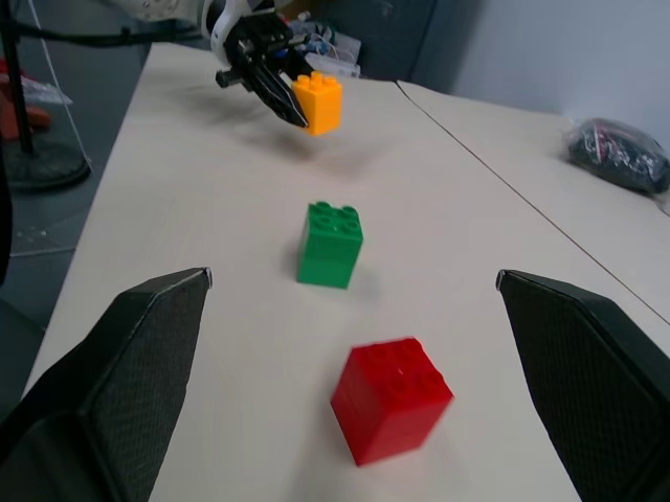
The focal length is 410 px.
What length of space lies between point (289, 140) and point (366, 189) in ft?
0.336

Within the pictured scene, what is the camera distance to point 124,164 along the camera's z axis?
0.304 meters

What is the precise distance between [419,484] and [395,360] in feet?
0.159

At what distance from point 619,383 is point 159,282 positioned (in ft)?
0.262

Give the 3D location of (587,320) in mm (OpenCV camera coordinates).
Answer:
(43, 12, 69)

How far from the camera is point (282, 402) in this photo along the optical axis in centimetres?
17.2

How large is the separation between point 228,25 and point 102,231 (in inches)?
8.46

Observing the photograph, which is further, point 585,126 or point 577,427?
point 585,126

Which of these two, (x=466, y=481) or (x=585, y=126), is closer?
(x=466, y=481)

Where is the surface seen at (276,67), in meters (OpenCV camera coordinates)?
(-0.048, -0.162, 0.367)

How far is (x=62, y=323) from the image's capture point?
7.11 inches

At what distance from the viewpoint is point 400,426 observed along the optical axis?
147mm

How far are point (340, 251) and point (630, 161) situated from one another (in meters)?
0.525

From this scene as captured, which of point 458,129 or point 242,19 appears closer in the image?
point 242,19

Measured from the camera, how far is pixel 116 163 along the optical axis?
303 millimetres

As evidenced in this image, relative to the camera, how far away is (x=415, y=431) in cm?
15.5

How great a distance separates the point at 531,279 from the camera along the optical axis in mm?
87

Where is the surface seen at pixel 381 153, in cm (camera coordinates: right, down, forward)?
(5.3, -10.1, 43.5)

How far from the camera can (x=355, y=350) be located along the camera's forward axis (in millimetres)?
158

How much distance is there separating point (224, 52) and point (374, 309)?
269mm

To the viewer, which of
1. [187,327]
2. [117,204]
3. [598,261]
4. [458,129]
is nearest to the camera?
[187,327]

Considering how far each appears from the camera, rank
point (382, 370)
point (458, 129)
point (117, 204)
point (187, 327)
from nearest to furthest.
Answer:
1. point (187, 327)
2. point (382, 370)
3. point (117, 204)
4. point (458, 129)

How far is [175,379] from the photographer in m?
0.079
